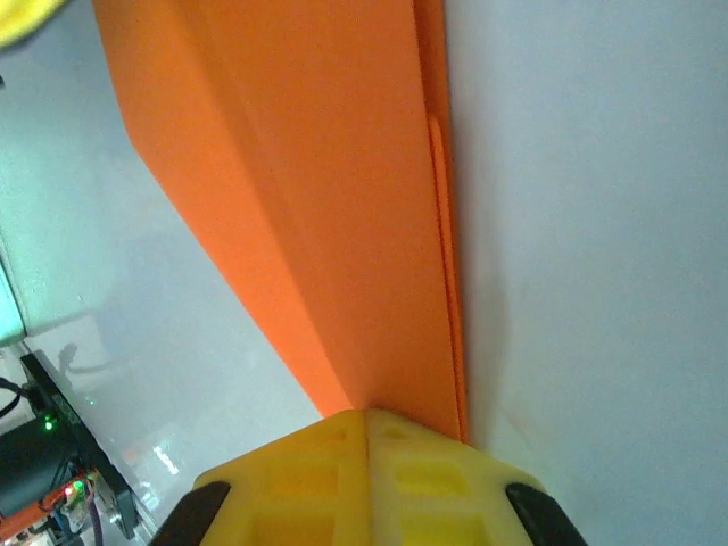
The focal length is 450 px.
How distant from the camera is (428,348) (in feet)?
0.246

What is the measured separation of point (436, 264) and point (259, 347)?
64 mm

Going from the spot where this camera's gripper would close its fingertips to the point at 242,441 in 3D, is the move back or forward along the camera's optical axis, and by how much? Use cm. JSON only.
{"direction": "forward", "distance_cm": 5.2}

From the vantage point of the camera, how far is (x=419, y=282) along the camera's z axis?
0.072 meters

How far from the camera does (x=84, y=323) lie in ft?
0.772

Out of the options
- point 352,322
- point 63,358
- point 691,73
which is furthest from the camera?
point 63,358

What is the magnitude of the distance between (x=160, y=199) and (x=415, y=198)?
0.087 meters

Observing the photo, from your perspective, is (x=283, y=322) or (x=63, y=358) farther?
(x=63, y=358)

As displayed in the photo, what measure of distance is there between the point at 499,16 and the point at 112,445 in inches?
14.05

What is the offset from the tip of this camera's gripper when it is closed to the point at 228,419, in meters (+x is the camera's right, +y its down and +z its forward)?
(-0.046, 0.015, 0.053)

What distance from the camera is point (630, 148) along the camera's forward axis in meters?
0.047

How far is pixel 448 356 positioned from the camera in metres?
0.073

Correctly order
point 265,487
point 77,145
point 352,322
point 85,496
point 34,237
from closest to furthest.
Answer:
1. point 265,487
2. point 352,322
3. point 77,145
4. point 34,237
5. point 85,496

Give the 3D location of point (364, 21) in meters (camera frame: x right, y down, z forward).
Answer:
(0.000, -0.034, 0.060)

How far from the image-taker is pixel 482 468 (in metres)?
0.068

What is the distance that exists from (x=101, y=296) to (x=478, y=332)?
0.185 m

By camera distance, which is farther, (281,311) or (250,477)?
(281,311)

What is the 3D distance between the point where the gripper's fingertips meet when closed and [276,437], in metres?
0.044

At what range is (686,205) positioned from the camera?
45 mm

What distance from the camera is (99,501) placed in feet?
1.199

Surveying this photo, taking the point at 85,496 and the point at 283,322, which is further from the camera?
the point at 85,496

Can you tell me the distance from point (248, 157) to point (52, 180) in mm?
146

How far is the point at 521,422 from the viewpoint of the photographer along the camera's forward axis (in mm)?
68

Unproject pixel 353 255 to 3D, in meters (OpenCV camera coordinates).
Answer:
(-0.002, -0.003, 0.079)

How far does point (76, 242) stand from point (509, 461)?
0.198 m

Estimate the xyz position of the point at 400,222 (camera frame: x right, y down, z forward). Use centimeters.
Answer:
(0.6, -0.8, 7.0)

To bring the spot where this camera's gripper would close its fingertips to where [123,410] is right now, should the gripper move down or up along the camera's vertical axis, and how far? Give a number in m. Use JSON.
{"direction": "down", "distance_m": 0.043}
